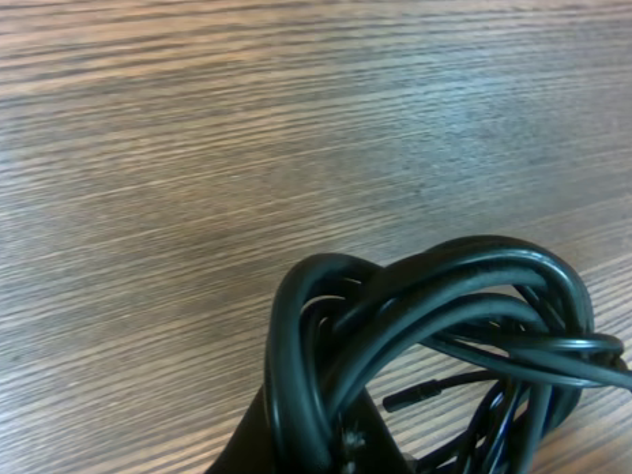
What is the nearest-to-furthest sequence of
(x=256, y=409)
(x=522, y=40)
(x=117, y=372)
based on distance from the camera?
1. (x=256, y=409)
2. (x=117, y=372)
3. (x=522, y=40)

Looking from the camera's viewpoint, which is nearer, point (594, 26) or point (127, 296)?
point (127, 296)

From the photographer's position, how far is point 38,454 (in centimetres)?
14.5

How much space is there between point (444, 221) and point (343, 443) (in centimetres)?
13.2

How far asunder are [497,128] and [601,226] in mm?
89

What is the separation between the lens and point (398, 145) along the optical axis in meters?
0.167

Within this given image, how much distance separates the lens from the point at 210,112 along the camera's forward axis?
0.139m

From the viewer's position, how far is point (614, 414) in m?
0.272

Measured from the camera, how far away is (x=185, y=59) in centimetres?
13.3

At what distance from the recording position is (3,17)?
114 mm

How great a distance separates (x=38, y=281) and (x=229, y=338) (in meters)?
0.064

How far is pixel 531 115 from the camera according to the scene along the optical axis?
18.8 centimetres

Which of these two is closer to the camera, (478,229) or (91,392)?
(91,392)

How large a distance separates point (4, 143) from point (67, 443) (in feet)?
0.326

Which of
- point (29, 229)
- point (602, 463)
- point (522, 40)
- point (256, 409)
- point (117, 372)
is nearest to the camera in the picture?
point (256, 409)

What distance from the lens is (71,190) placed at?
0.426 ft

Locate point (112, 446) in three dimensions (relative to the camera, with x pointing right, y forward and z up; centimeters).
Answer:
(-7.2, 15.4, -7.4)

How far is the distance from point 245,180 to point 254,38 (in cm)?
4.5

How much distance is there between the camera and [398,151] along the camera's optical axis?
0.168 m

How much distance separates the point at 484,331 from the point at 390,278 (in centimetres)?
3.0

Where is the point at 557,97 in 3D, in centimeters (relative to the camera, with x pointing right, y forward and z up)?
(10.5, 19.0, 6.1)

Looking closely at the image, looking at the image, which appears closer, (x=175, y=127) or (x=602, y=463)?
(x=175, y=127)

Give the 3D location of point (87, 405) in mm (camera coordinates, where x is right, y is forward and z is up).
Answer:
(-77, 147, -57)
